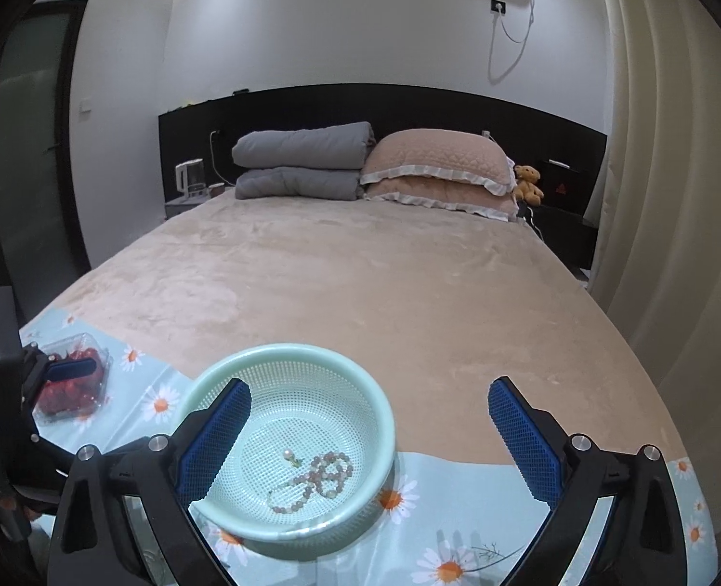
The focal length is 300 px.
Hey, which is nearer the camera, point (476,153) or point (519,178)? Reply in plain English.
Out of point (476,153) and point (519,178), closest to the camera is point (476,153).
I'd like the distance from the camera to point (476,182). Reply in plain English.
Relative to the camera, point (476,182) sits at a depth of 43.1 inches.
Next, the distance between point (476,182) and point (330,197). Reply in plain English.
The Euclidean distance from point (476,182) to point (330,197) measures 24.5 inches.
Is the distance from the camera to point (462,139) smaller than the distance from the camera to point (610,350)?
no
From this vantage point, how far off is point (549,131)? Reply in plain English.
The photo places point (549,131) at a depth of 47.7 inches.
I want to know how far point (330,197) is from the camera. Reply in plain English.
From the lens, point (330,197) is about 48.7 inches away.
Tell me how far it is between point (519,178) and point (476,153). Reply in plain English.
The actual distance between point (519,178) and point (476,153) is close to 16.7 inches.
